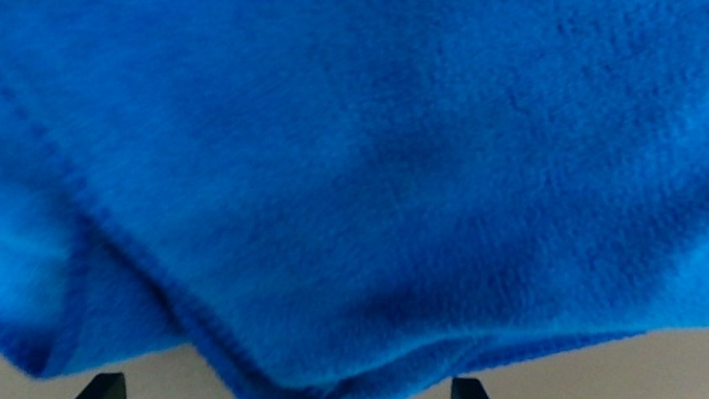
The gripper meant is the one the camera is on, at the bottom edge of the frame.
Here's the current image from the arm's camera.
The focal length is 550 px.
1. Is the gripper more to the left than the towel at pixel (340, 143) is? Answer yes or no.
Yes.
